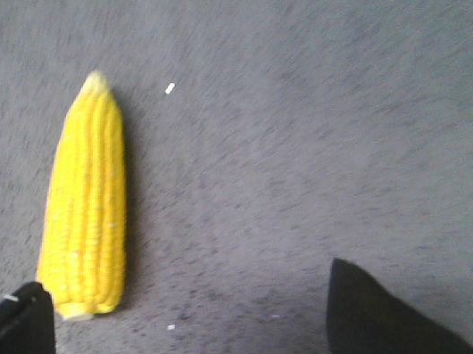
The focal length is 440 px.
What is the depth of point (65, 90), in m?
0.37
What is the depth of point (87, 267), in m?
0.25
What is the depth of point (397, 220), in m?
0.29
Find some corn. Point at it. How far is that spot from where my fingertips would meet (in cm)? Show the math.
Where the fingertips would meet: at (195, 310), depth: about 11.7 cm
Corn: at (81, 262), depth: about 25.0 cm
Ahead = object depth - fingertip depth = 25.0 - 11.7 = 13.3 cm
Right of the fingertips: about -6.1 cm
Down from the fingertips: about 0.9 cm
Total distance = sqrt(ahead^2 + right^2 + down^2) = sqrt(13.3^2 + (-6.1)^2 + 0.9^2) = 14.7 cm
